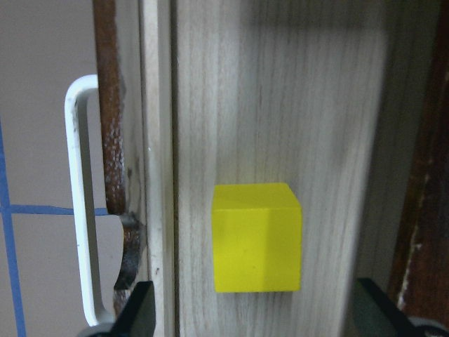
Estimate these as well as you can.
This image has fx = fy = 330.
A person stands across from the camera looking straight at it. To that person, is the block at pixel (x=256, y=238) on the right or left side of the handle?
Left
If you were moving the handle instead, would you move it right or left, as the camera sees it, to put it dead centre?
Right
